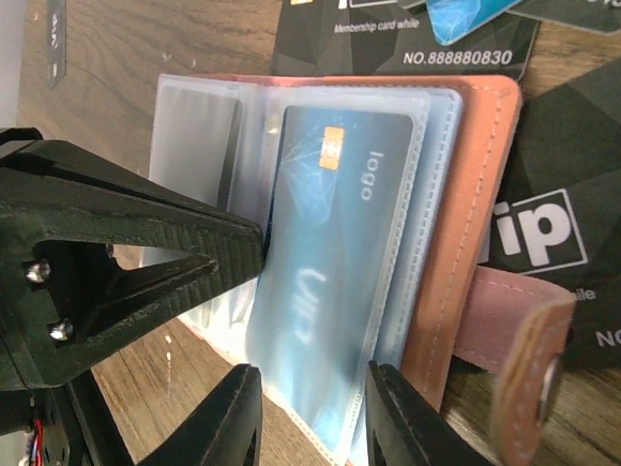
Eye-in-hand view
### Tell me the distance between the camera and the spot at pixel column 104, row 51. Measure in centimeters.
26.5 cm

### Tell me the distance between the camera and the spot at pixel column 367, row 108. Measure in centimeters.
10.1 cm

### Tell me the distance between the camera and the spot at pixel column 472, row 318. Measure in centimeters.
9.4 cm

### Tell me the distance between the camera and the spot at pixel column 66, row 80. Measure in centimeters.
32.6 cm

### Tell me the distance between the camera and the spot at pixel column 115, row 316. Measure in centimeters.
13.2 cm

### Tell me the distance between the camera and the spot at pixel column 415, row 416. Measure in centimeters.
6.7 cm

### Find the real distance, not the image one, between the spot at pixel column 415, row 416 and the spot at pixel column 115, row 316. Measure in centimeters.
10.3 cm

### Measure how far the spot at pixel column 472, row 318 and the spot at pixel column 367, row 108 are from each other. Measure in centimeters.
5.5 cm

